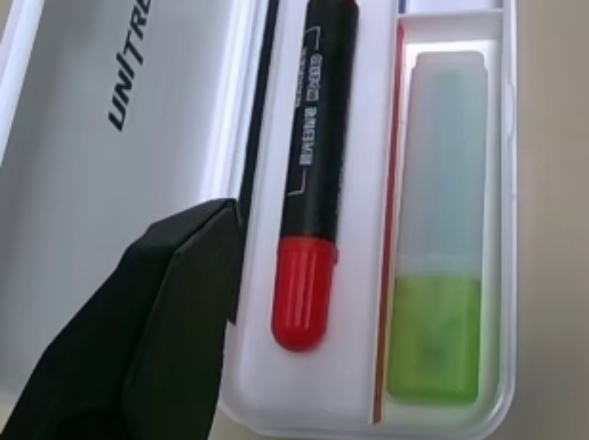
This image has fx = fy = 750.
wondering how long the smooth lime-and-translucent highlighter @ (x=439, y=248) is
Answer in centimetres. 11.6 cm
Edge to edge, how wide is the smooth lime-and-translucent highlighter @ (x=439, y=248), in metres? 0.026 m
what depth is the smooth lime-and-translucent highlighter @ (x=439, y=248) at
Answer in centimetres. 23.0 cm
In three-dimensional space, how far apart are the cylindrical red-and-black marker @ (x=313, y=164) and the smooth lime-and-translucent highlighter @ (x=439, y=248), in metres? 0.047 m
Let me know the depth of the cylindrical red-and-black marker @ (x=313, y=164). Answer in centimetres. 23.6 cm
